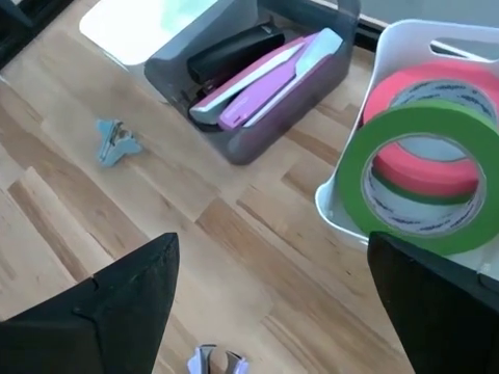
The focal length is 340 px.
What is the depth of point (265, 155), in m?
0.368
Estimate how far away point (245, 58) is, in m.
0.376
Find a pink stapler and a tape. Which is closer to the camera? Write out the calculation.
Pink stapler: at (267, 89), depth ≈ 35.9 cm
Tape: at (452, 229), depth ≈ 25.1 cm
Depths: 25.1 < 35.9
Answer: tape
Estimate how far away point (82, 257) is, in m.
0.380
